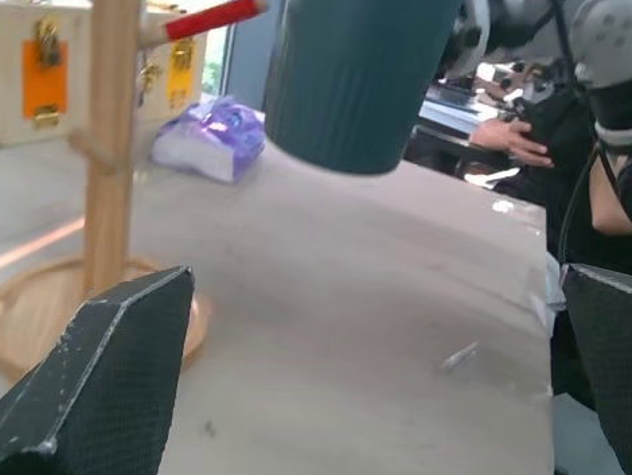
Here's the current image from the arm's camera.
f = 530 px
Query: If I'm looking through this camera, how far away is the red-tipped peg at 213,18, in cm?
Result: 22.1
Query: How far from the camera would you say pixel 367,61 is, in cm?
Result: 29.7
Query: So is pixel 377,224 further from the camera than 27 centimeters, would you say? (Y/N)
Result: Y
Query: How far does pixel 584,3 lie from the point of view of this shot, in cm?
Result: 34.1
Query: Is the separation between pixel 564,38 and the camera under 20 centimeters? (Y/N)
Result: N
